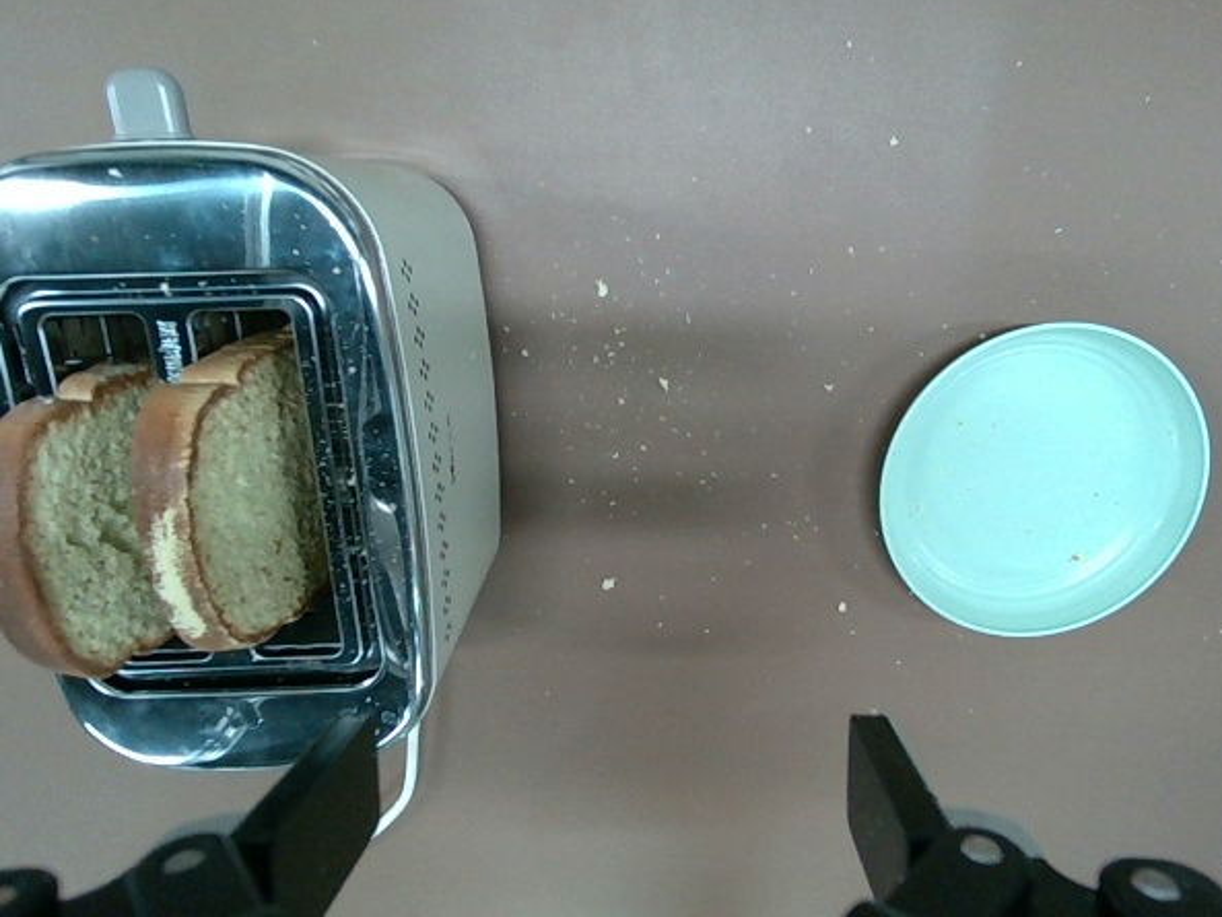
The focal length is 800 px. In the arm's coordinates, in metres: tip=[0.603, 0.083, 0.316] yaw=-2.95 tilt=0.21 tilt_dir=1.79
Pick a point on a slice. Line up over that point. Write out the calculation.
Slice: pixel (79, 608)
Where the gripper would land: (644, 374)
Error right in the image ≈ -0.189 m
Error up in the image ≈ -0.027 m
Image right, in the arm's axes = (cos(yaw), sin(yaw)) = (cos(-2.95), sin(-2.95)) = (-0.982, -0.190)
Image up, in the arm's axes = (-sin(yaw), cos(yaw)) = (0.190, -0.982)
Move = error right * image right + error up * image up = -0.189 * (-0.982, -0.190) + (-0.027) * (0.190, -0.982) = (0.180, 0.062) m
Goal = tip + move = (0.603, 0.083) + (0.180, 0.062) = (0.783, 0.145) m
Distance to move = sqrt(0.180^2 + 0.062^2) = 0.190 m
Already lined up (within 0.02 m)? 0.190 >= 0.02, so no
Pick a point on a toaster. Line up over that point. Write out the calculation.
Toaster: pixel (157, 246)
Where the gripper would land: (644, 374)
Error right in the image ≈ -0.160 m
Error up in the image ≈ 0.091 m
Image right, in the arm's axes = (cos(yaw), sin(yaw)) = (cos(-2.95), sin(-2.95)) = (-0.982, -0.190)
Image up, in the arm's axes = (-sin(yaw), cos(yaw)) = (0.190, -0.982)
Move = error right * image right + error up * image up = -0.160 * (-0.982, -0.190) + 0.091 * (0.190, -0.982) = (0.174, -0.059) m
Goal = tip + move = (0.603, 0.083) + (0.174, -0.059) = (0.777, 0.024) m
Distance to move = sqrt(0.174^2 + (-0.059)^2) = 0.184 m
Already lined up (within 0.02 m)? 0.184 >= 0.02, so no
